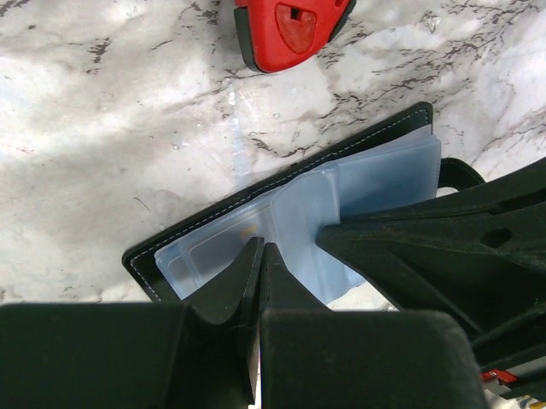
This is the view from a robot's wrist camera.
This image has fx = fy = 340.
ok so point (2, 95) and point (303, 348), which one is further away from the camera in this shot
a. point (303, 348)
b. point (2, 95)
b
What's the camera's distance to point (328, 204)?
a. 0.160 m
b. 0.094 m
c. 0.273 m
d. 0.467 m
a
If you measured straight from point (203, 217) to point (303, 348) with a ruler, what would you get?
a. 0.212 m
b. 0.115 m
b
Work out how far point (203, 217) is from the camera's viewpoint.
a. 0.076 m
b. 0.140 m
b
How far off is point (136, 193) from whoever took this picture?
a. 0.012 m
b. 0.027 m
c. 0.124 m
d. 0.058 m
c
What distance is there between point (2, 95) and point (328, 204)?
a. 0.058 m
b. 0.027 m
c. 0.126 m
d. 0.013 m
c
